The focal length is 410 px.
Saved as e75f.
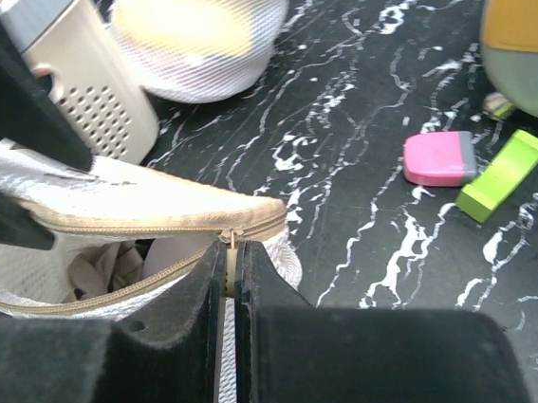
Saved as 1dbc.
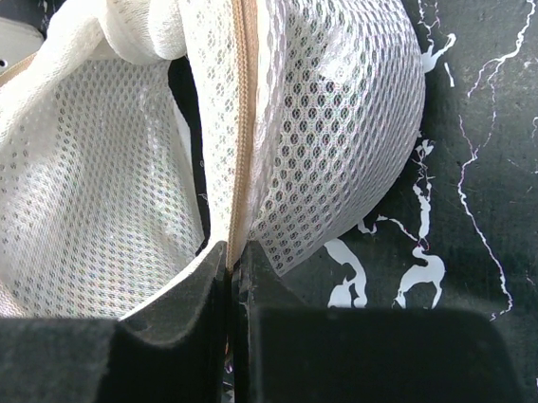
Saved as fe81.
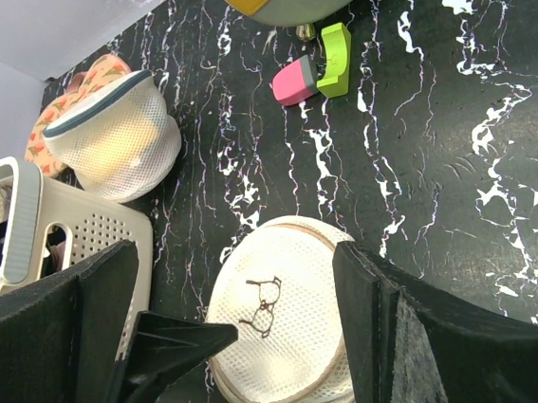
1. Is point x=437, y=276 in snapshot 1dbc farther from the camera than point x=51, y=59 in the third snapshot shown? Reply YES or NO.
NO
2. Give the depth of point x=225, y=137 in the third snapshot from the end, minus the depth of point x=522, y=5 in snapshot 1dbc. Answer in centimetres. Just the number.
23.7
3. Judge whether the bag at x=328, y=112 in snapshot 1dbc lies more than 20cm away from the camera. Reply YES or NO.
NO
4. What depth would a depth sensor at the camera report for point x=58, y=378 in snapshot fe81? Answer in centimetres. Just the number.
8.5
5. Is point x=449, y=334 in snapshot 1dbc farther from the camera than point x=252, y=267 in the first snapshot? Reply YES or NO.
NO
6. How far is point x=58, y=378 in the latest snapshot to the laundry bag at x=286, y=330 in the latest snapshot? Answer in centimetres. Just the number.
29.3
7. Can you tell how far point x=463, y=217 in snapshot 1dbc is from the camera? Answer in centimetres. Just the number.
18.9
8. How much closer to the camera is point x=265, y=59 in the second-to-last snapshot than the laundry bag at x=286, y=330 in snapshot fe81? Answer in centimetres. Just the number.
24.9
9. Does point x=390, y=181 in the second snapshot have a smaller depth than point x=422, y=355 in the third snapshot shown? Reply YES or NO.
NO
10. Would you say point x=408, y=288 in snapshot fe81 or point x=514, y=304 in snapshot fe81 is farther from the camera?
point x=514, y=304 in snapshot fe81
